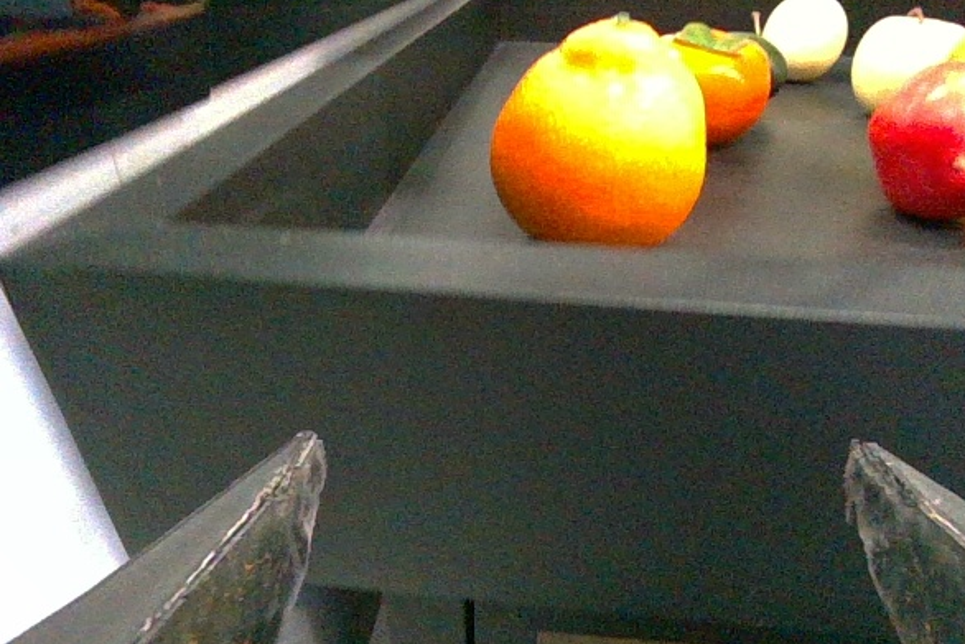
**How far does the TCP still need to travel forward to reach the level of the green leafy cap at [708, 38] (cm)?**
36.4

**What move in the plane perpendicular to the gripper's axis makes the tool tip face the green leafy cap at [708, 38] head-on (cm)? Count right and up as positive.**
(10.6, 1.8)

